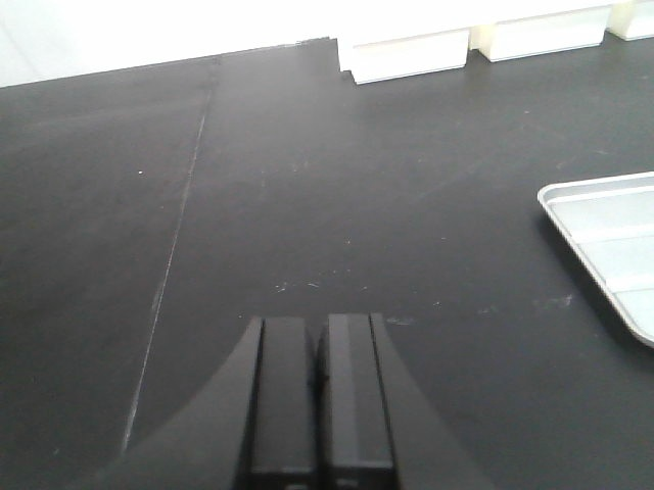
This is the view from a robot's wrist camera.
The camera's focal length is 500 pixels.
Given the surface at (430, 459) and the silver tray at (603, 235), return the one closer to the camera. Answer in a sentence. Between the silver tray at (603, 235) and the surface at (430, 459), the nearer to the camera turns out to be the surface at (430, 459).
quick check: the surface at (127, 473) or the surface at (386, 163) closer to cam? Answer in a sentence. Comparing how far the surface at (127, 473) and the surface at (386, 163) are from the camera, the nearer is the surface at (127, 473).
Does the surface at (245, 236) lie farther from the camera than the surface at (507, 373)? yes
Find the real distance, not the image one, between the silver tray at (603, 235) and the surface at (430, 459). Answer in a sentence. Taking depth into account, the silver tray at (603, 235) and the surface at (430, 459) are 30.3 cm apart.
